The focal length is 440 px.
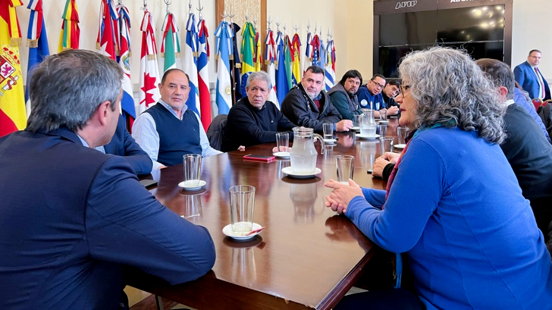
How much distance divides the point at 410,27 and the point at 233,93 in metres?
3.97

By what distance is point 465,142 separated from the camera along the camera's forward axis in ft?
3.84

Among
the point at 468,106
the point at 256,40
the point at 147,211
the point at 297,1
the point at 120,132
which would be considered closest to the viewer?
the point at 147,211

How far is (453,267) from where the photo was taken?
1.16 meters

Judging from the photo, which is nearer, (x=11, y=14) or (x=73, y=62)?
(x=73, y=62)

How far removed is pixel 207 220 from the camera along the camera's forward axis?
4.31 feet

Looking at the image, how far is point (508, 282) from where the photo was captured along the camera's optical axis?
1137 mm

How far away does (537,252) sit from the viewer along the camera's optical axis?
120 centimetres

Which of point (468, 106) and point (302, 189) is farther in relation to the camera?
point (302, 189)

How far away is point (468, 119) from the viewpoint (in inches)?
47.1

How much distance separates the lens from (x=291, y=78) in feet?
21.7

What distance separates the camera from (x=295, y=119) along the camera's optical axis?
164 inches

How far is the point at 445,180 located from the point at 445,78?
292 millimetres

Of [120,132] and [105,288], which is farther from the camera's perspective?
[120,132]

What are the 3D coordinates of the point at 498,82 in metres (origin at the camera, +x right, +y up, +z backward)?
(0.99, 0.33, -1.97)

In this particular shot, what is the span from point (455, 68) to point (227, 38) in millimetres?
4375

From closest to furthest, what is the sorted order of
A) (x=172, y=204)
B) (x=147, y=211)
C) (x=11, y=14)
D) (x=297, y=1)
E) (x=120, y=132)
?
(x=147, y=211) → (x=172, y=204) → (x=120, y=132) → (x=11, y=14) → (x=297, y=1)

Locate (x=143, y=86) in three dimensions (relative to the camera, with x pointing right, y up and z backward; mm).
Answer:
(-1284, 664, -4270)

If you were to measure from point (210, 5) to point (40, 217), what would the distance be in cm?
479

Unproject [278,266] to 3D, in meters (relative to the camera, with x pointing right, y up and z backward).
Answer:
(0.01, -0.25, -1.00)

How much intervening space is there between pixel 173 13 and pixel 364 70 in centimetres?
509

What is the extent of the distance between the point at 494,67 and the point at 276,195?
1.20 m

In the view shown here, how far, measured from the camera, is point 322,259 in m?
1.03
